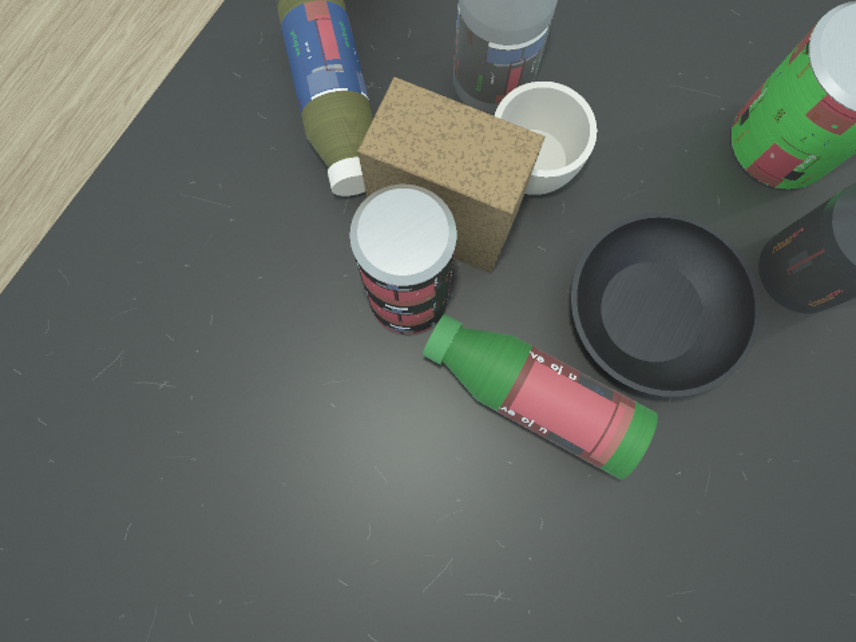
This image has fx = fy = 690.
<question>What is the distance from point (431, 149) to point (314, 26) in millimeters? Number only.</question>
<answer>158</answer>
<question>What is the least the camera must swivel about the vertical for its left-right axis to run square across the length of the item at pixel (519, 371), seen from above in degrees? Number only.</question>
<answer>63</answer>
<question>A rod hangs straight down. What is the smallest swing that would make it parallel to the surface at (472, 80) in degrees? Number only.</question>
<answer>0</answer>
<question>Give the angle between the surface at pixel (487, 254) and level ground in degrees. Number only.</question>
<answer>90</answer>
